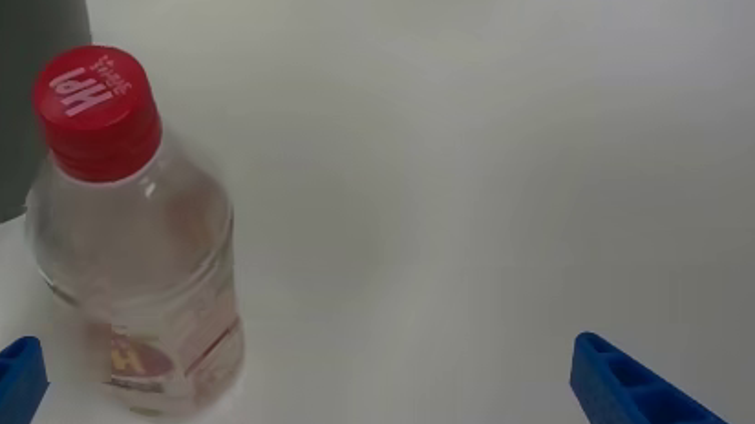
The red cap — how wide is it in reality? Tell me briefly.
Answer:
Around 0.029 m across.
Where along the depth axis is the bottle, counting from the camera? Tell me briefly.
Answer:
Looks like 0.206 m.
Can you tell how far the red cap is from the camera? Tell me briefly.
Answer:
Close to 0.182 m.
